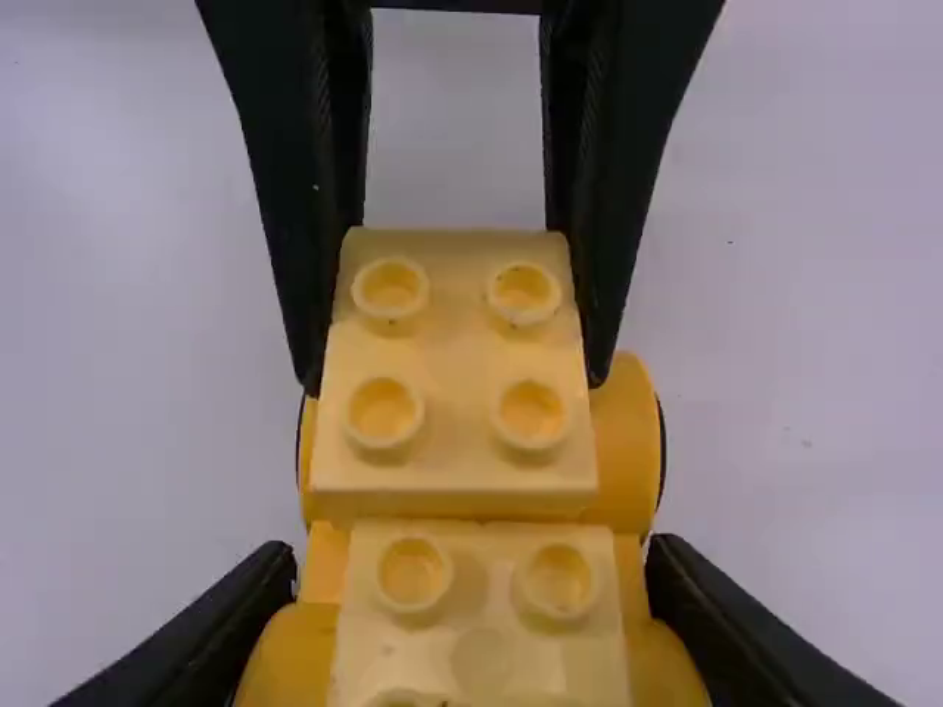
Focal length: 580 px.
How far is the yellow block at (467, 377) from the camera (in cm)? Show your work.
Real size ≈ 3.2 cm
Edge pixels: (323, 374), (585, 380)
Size in pixels = √((585 − 323)² + (380 − 374)²) = 262 px
Distance = focal length × real size ÷ size in pixels = 580 × 3.2 ÷ 262 = 7.1 cm
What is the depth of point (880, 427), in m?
0.131
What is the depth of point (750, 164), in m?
0.189
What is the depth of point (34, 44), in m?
0.203
